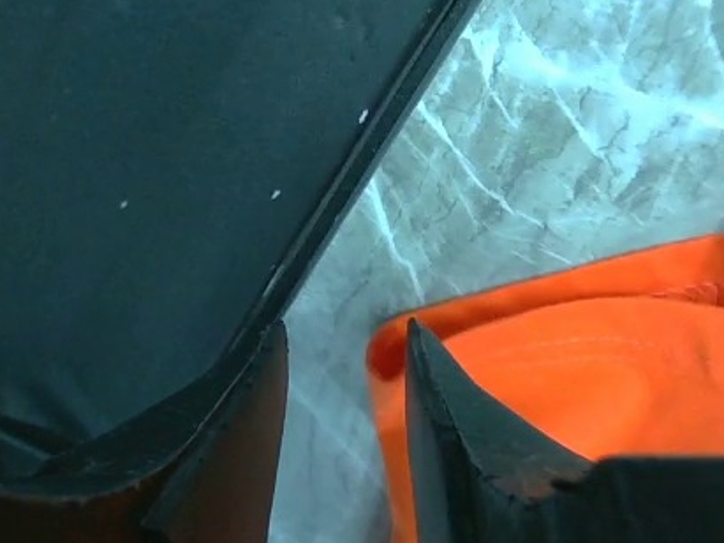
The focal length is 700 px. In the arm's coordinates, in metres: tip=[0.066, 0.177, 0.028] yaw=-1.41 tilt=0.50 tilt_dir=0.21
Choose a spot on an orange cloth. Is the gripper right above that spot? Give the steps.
Orange cloth: pixel (712, 344)
Where the gripper would land: (349, 294)
Offset right in the image ≈ 0.084 m
Offset up in the image ≈ -0.006 m
Image right, in the arm's axes = (cos(yaw), sin(yaw)) = (cos(-1.41), sin(-1.41)) = (0.160, -0.987)
Image up, in the arm's axes = (-sin(yaw), cos(yaw)) = (0.987, 0.160)
Move = offset right × image right + offset up × image up = 0.084 × (0.160, -0.987) + (-0.006) × (0.987, 0.160) = (0.008, -0.084) m
New position = tip + move = (0.066, 0.177) + (0.008, -0.084) = (0.074, 0.093) m
Distance to move = √(0.008² + (-0.084)²) = 0.084 m
Lined up (within 0.02 m)? 0.084 ≥ 0.02, so no
